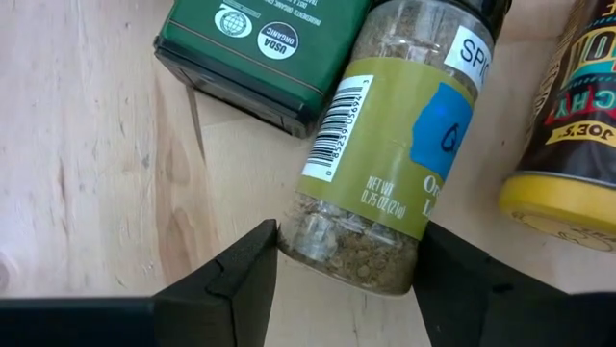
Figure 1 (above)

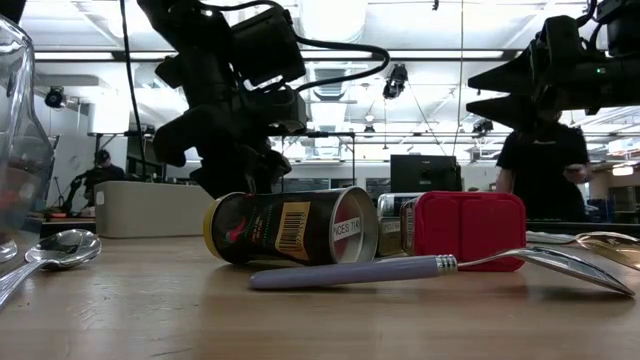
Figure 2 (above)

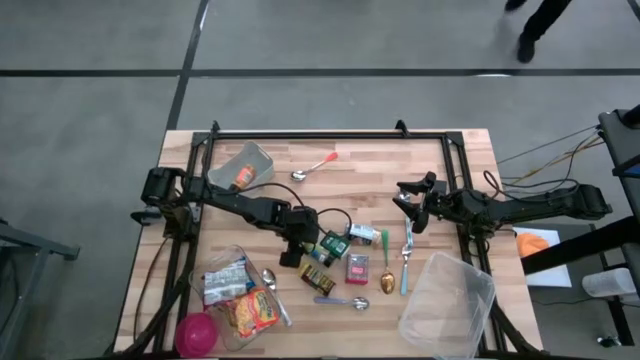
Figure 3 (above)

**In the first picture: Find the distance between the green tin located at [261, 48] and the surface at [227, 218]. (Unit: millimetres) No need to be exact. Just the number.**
65

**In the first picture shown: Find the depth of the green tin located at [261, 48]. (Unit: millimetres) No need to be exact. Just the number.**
99

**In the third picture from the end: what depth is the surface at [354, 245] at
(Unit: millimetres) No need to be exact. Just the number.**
80

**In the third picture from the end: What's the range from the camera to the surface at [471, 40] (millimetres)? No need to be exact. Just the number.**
84

